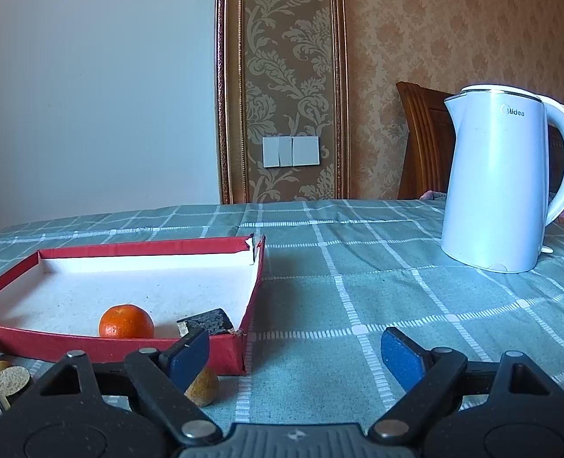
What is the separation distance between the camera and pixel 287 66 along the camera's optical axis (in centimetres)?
88.5

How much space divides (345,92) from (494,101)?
2.318ft

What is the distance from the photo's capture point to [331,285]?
0.333 metres

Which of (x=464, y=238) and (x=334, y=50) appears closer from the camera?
(x=464, y=238)

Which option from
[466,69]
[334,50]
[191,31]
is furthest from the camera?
[466,69]

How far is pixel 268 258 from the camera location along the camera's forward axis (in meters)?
0.409

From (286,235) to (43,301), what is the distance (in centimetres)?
34.9

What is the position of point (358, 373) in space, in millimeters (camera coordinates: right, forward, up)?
(51, 203, -97)

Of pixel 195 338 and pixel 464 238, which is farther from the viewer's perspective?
pixel 464 238

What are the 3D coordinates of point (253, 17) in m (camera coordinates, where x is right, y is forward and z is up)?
(-0.087, 0.813, 0.618)

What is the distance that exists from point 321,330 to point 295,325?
2.3cm

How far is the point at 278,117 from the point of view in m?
0.915

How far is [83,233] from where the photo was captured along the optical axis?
0.549 m

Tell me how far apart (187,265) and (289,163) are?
0.642 m

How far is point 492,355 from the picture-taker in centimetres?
20.1

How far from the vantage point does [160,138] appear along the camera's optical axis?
0.875 meters

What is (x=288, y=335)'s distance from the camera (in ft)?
0.823

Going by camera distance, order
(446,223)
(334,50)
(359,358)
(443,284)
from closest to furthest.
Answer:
(359,358) < (443,284) < (446,223) < (334,50)

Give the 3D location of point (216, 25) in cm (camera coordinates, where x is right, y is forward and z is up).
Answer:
(-18.7, 78.2, 57.4)

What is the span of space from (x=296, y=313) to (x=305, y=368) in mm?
74

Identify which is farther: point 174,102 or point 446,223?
point 174,102

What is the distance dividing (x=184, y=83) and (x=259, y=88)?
0.709 feet

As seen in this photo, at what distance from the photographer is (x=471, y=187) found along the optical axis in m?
0.357
